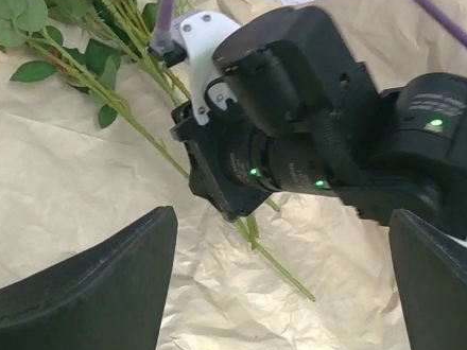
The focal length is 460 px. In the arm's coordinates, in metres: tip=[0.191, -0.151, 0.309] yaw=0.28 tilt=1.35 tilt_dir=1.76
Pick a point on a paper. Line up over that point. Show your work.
Paper: pixel (26, 184)
Spot straight below the gripper: (156, 325)
Error right in the picture ~ -0.129 m
Error up in the picture ~ 0.111 m
Picture right, in the arm's axes = (cos(yaw), sin(yaw)) = (cos(0.28), sin(0.28)) = (0.961, 0.276)
Picture up, in the arm's axes = (-sin(yaw), cos(yaw)) = (-0.276, 0.961)
Move = error right * picture right + error up * picture up = -0.129 * (0.961, 0.276) + 0.111 * (-0.276, 0.961) = (-0.155, 0.071) m
Goal = tip + move = (0.191, -0.151) + (-0.155, 0.071) = (0.036, -0.080) m
Distance to move = sqrt((-0.155)**2 + 0.071**2) = 0.170 m
Lined up before moving (within 0.02 m)? 0.170 >= 0.02, so no
